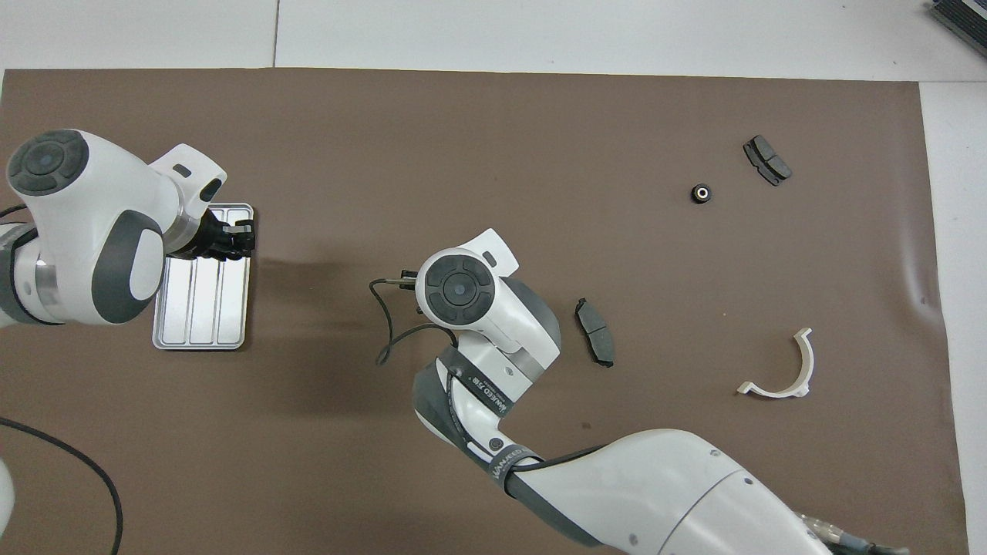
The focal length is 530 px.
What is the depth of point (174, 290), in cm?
85.7
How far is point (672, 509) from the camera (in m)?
0.39
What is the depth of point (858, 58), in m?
0.94
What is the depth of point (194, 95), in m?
0.93
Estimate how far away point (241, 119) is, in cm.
91.7
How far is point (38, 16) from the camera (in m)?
0.95
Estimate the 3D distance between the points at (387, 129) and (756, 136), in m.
0.64
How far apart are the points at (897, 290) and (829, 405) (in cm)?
22.8
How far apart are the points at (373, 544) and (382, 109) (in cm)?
71.4
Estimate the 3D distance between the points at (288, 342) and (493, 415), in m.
0.45
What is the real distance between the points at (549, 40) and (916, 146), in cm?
66.8
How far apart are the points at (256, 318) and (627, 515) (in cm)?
67.3
